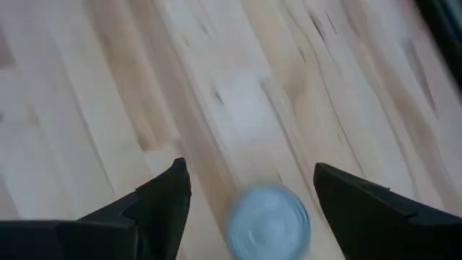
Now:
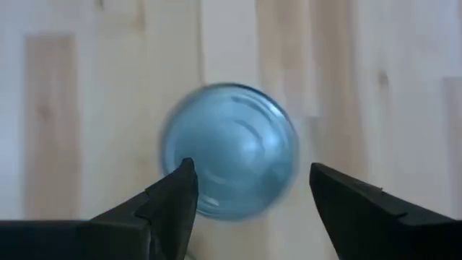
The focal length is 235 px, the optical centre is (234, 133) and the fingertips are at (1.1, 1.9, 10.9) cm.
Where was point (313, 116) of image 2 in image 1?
[178, 140]
